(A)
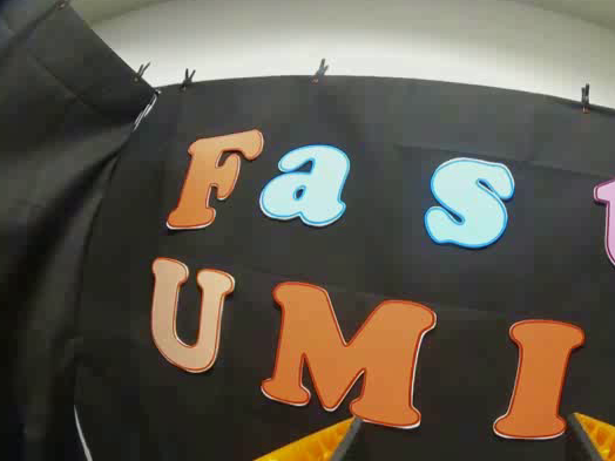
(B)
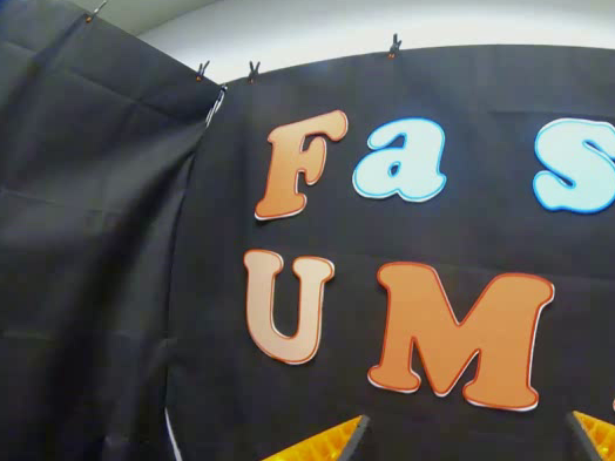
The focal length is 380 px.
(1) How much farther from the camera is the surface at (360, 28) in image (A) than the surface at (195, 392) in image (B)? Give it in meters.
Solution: 0.42 m
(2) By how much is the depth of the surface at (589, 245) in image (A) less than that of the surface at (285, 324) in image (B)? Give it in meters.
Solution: 0.25 m
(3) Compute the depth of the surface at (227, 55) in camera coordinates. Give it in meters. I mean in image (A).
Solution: Approx. 1.62 m
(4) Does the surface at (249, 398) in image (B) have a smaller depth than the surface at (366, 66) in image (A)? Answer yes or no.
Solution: Yes
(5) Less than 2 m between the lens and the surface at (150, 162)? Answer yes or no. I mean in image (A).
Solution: Yes
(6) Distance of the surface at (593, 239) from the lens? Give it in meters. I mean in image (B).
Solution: Approx. 0.59 m
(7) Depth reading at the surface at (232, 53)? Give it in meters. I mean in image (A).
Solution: Approx. 1.62 m
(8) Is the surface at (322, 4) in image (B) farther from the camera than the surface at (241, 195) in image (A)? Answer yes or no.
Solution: Yes
